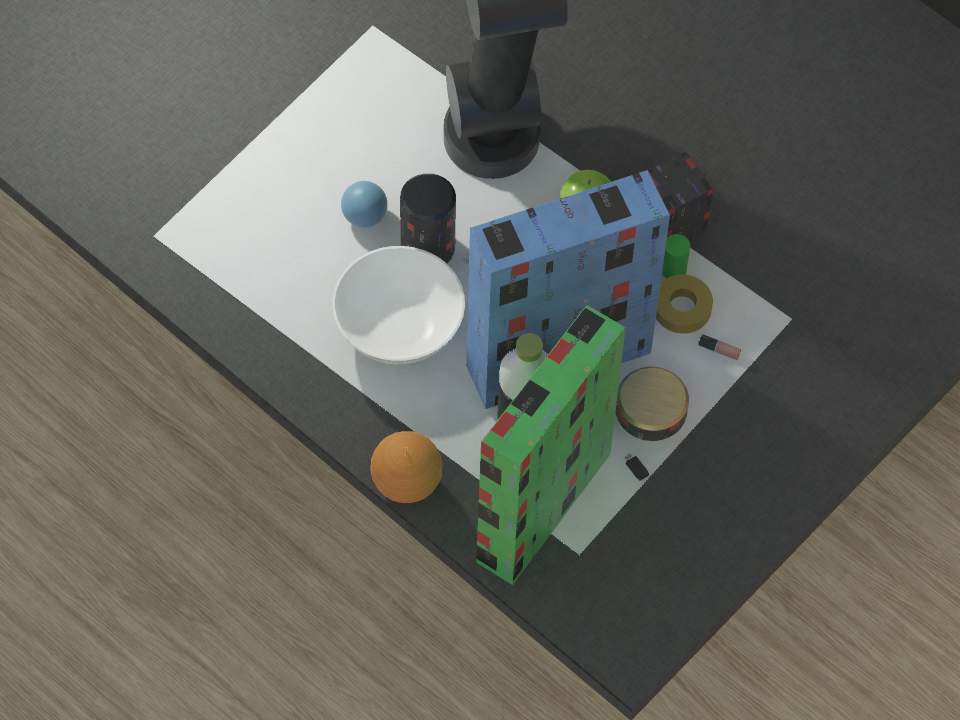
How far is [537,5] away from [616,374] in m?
0.416

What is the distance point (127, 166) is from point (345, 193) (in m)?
0.282

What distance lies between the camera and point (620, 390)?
3.536 metres

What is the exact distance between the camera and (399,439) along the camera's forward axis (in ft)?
11.344

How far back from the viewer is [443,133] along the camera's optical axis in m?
3.726

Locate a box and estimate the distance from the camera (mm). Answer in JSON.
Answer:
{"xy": [548, 444], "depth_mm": 3245}

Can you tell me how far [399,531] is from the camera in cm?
417.2

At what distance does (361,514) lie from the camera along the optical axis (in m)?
4.184

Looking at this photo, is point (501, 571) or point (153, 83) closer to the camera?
point (501, 571)

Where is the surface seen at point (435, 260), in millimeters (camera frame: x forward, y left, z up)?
(3598, 53, 118)

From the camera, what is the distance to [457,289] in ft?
11.758

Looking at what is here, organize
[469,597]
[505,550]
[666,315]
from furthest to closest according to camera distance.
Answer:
[469,597]
[666,315]
[505,550]

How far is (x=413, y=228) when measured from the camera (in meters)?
3.570

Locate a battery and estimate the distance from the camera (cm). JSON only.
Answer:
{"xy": [719, 347], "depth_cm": 359.1}

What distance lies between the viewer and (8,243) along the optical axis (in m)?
4.386

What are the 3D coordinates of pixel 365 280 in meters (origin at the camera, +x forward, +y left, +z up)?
(3.613, 0.137, 0.095)

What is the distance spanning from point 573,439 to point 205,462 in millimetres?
1012

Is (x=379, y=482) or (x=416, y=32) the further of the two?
(x=416, y=32)

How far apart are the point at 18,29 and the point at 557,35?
0.681 meters
